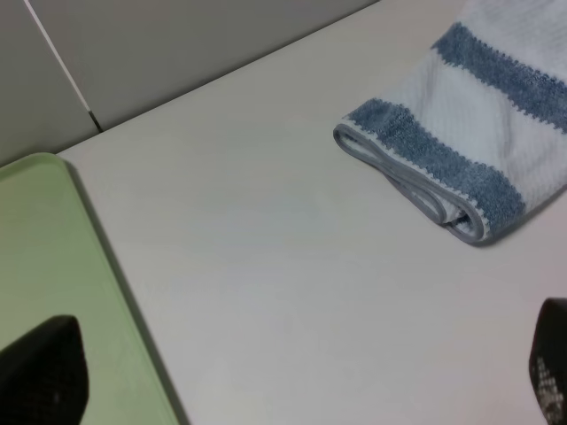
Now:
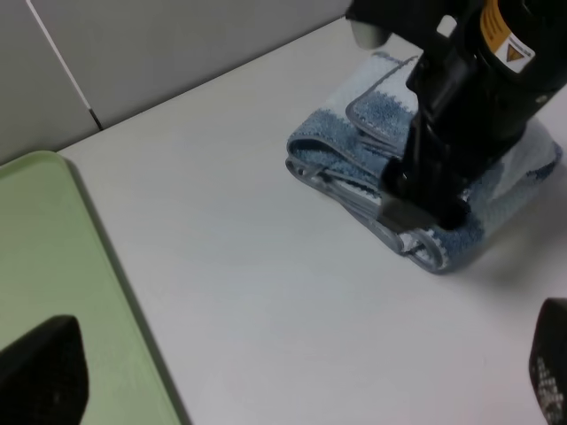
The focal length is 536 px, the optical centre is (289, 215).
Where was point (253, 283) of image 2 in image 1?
[252, 285]
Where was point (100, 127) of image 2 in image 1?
[100, 129]
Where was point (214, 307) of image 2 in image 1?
[213, 309]
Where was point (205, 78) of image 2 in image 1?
[204, 80]
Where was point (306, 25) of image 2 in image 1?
[305, 27]
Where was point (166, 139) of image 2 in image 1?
[165, 141]
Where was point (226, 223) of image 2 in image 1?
[225, 225]
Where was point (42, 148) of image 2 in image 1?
[40, 150]
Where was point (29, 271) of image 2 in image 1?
[28, 273]
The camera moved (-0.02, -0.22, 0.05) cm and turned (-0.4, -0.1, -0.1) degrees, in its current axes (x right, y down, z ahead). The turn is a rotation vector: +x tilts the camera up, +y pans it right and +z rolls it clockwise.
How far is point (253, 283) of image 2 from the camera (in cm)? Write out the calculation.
Same point in image 1: (252, 285)
Lens distortion: small
Without the rotation = (252, 285) rotated by (0.4, 0.1, 0.1) degrees = (253, 281)
Shift in y = 281 - 283 = -2 px, too small to triangulate
Depth ~ 47.7 cm
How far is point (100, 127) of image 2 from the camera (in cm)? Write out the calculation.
Same point in image 1: (100, 129)
Lens distortion: small
Without the rotation = (100, 129) rotated by (0.4, 0.1, 0.1) degrees = (101, 125)
Shift in y = 125 - 127 = -2 px, too small to triangulate
Depth ~ 59.7 cm
